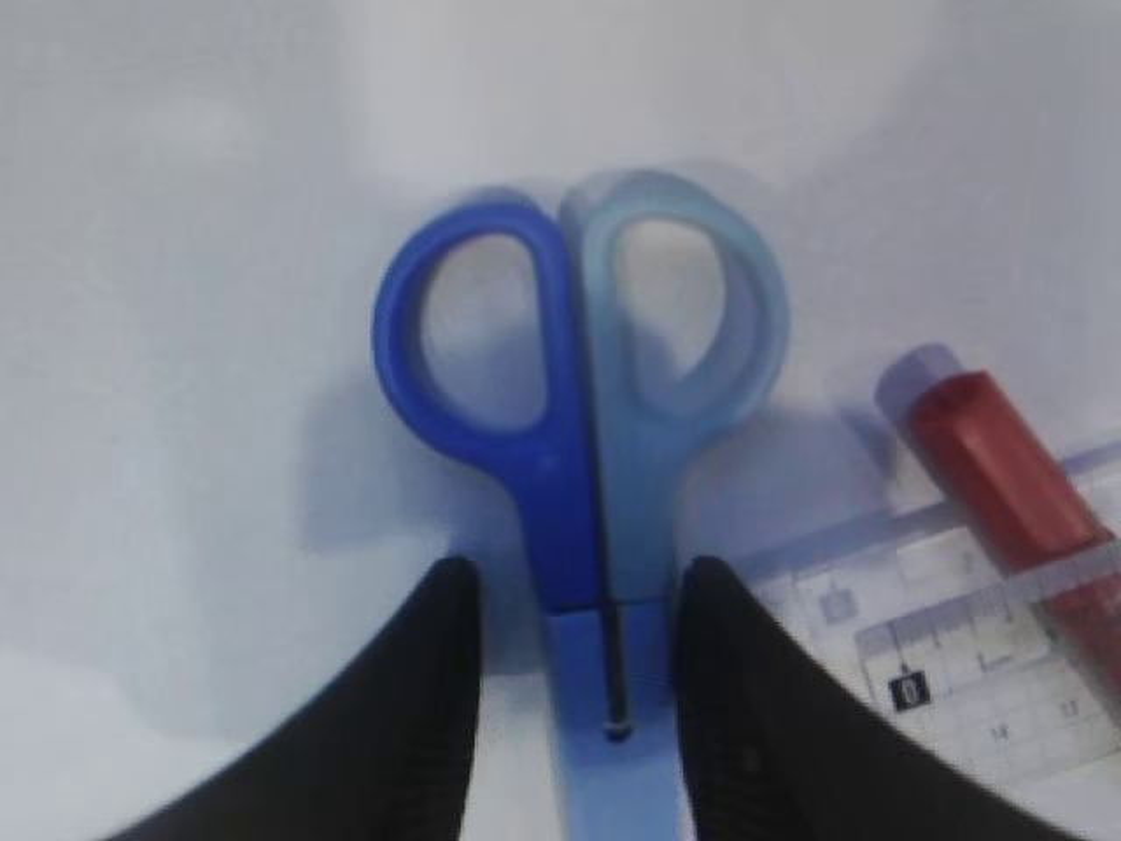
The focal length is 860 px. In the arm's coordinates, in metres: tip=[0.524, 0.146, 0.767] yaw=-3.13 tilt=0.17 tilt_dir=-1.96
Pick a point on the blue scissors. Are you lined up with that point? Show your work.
Blue scissors: at (589, 473)
Spot straight below the gripper: (577, 619)
Error right in the picture ≈ 0.001 m
Error up in the picture ≈ 0.022 m
Picture right, in the arm's axes = (cos(yaw), sin(yaw)) = (cos(-3.13), sin(-3.13)) = (-1.000, -0.012)
Picture up, in the arm's axes = (-sin(yaw), cos(yaw)) = (0.012, -1.000)
Move = error right * picture right + error up * picture up = 0.001 * (-1.000, -0.012) + 0.022 * (0.012, -1.000) = (-0.001, -0.022) m
Target = tip + move = (0.524, 0.146) + (-0.001, -0.022) = (0.523, 0.124) m
Length of the move = sqrt((-0.001)^2 + (-0.022)^2) = 0.022 m
Lined up (within 0.02 m)? 0.022 >= 0.02, so no
